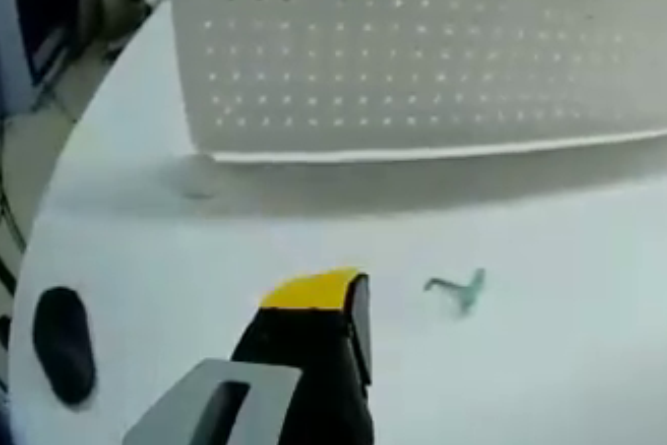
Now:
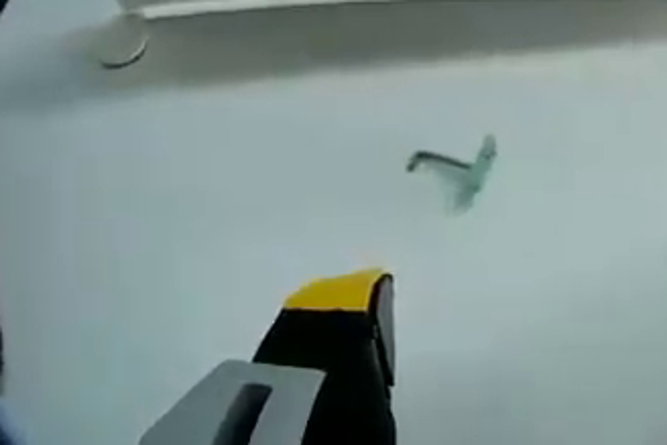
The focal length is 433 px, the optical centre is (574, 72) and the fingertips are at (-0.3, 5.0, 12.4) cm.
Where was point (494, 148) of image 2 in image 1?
[486, 277]
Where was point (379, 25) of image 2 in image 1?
[403, 180]
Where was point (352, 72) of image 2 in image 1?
[384, 217]
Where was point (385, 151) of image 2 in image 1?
[406, 278]
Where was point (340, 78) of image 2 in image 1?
[375, 221]
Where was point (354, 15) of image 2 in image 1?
[385, 172]
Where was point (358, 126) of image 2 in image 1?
[388, 259]
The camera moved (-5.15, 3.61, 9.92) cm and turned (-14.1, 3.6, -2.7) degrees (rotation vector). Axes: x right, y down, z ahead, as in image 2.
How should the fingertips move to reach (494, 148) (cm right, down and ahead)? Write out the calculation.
Match in image 1: (486, 277)
Lens distortion: too large to triangulate
Depth: about 25.9 cm
Right of the camera: about -4.9 cm
Down from the camera: about 4.7 cm
Offset = (right, down, depth) - fingertips = (-4.9, 4.7, 25.9) - (-0.3, 5.0, 12.4) = (-4.6, -0.3, 13.5) cm
Between the fingers? no
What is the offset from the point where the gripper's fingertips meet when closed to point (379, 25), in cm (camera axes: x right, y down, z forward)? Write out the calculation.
Match in image 1: (403, 180)
Lens distortion: too large to triangulate
Depth: about 30.9 cm
Right of the camera: about -15.1 cm
Down from the camera: about -3.6 cm
Offset = (right, down, depth) - fingertips = (-15.1, -3.6, 30.9) - (-0.3, 5.0, 12.4) = (-14.8, -8.6, 18.5) cm
Between the fingers? no
